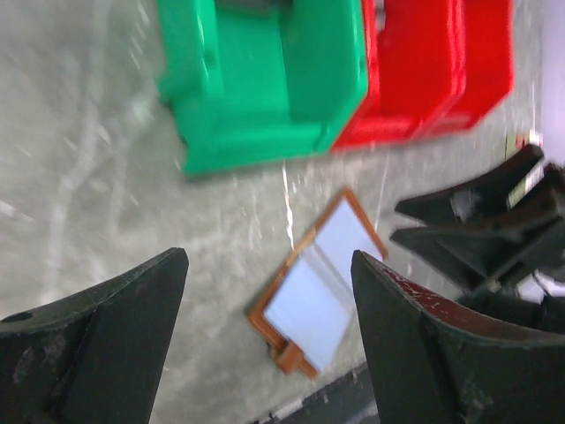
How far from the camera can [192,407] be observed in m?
0.264

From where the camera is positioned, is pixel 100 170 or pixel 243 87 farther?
pixel 243 87

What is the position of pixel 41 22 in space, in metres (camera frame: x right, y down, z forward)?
(-0.134, -0.107, 0.192)

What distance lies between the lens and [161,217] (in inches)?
9.42

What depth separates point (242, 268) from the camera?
0.280m

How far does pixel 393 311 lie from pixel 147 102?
0.685 ft

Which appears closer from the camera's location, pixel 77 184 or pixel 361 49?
pixel 77 184

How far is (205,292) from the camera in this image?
0.263 meters

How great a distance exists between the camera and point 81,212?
0.211 meters

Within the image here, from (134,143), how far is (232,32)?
11.2 centimetres

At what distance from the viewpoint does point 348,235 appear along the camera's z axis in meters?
0.335

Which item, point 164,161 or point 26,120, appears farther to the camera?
point 164,161

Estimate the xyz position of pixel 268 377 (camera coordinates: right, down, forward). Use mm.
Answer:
(-11, 145, 305)

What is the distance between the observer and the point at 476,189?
0.961ft

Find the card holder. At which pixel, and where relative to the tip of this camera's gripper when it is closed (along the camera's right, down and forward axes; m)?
(319, 284), offset (0.033, 0.046, 0.167)

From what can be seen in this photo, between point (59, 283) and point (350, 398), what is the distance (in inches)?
12.10

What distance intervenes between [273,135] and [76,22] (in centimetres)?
13.3

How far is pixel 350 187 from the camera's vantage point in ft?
1.137
